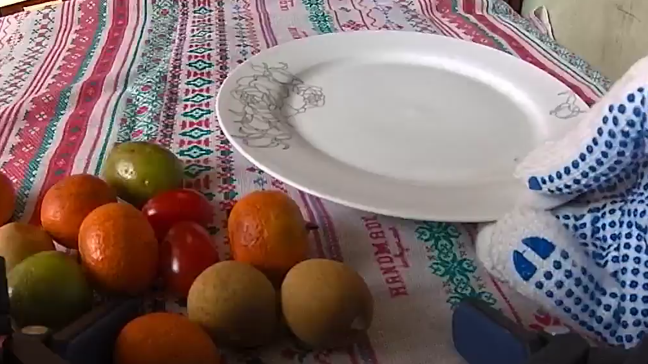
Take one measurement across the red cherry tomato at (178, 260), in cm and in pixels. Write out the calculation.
Real size ≈ 2.3 cm
Edges: (163, 279), (205, 230)
Apparent size = √((205 - 163)² + (279 - 230)²) = 65 px
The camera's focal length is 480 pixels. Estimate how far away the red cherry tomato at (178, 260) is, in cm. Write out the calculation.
Distance = focal length · real size / apparent size = 480 · 2.3 / 65 = 17.0 cm
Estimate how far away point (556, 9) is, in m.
0.385
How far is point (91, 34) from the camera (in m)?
0.346
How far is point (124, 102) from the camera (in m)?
0.262
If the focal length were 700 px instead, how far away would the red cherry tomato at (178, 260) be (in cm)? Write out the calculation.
Distance = focal length · real size / apparent size = 700 · 2.3 / 65 = 24.8 cm
